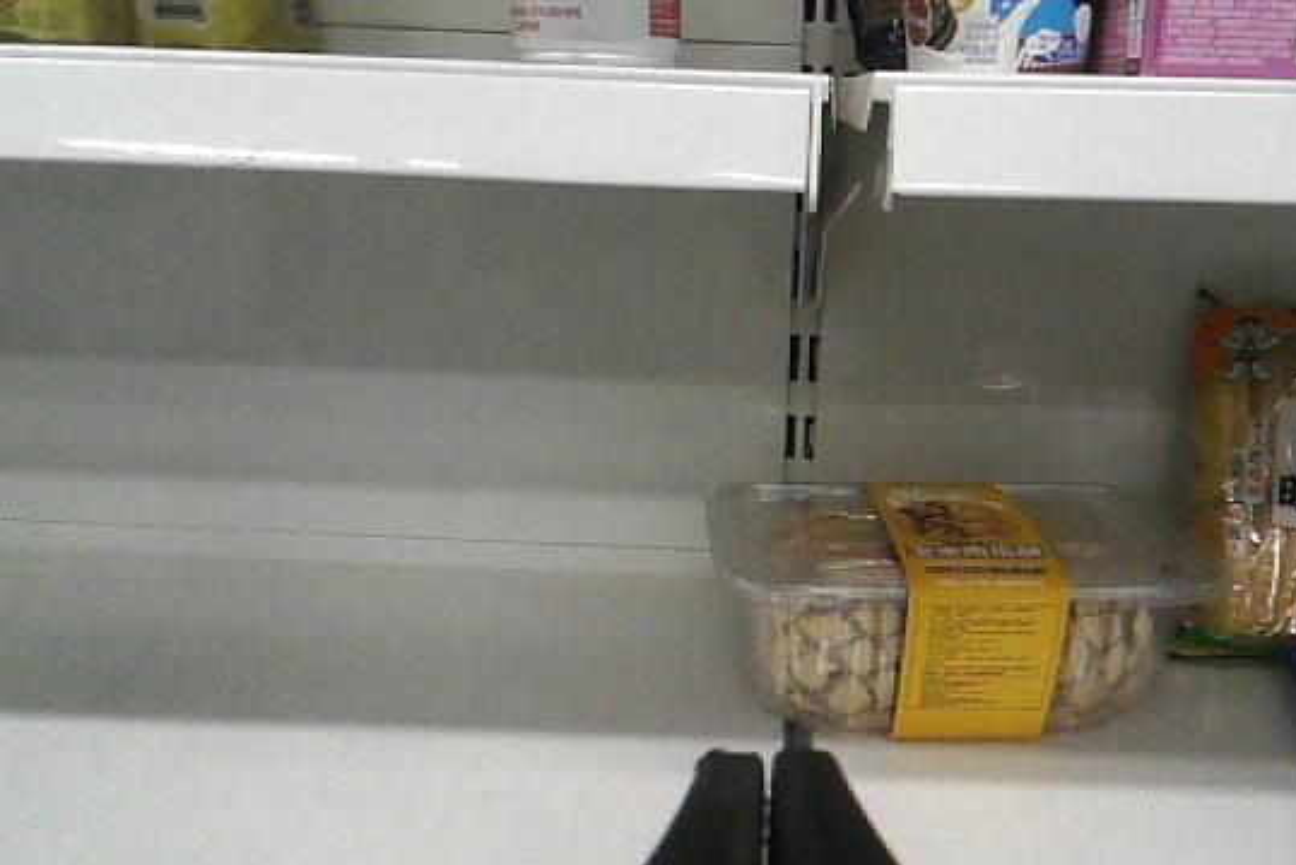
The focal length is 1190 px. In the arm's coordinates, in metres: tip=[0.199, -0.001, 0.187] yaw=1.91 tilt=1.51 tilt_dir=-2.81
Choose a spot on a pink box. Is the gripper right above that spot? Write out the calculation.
Pink box: pixel (1147, 37)
Going straight down, the gripper lands: below the image
Gap right in the image ≈ 0.125 m
Gap up in the image ≈ 0.328 m
Image right, in the arm's axes = (cos(yaw), sin(yaw)) = (cos(1.91), sin(1.91)) = (-0.333, 0.943)
Image up, in the arm's axes = (-sin(yaw), cos(yaw)) = (-0.943, -0.333)
Move = gap right × image right + gap up × image up = 0.125 × (-0.333, 0.943) + 0.328 × (-0.943, -0.333) = (-0.351, 0.009) m
Target = tip + move = (0.199, -0.001) + (-0.351, 0.009) = (-0.152, 0.008) m
Length of the move = √((-0.351)² + 0.009²) = 0.351 m
Lined up (within 0.02 m)? 0.351 ≥ 0.02, so no
